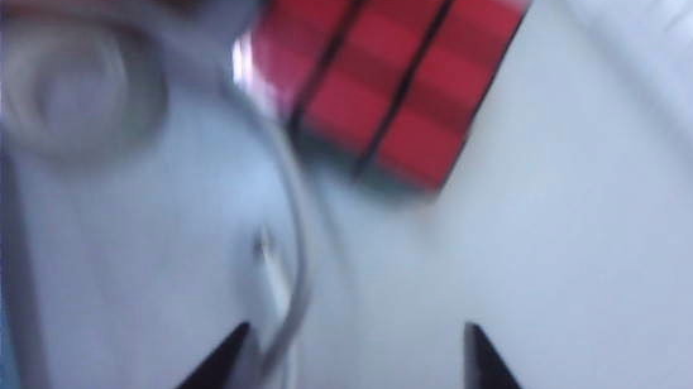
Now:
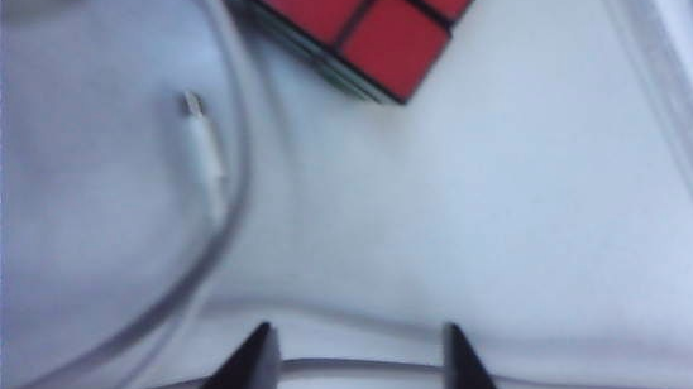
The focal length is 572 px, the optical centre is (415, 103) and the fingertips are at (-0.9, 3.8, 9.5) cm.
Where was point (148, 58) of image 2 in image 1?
[218, 195]
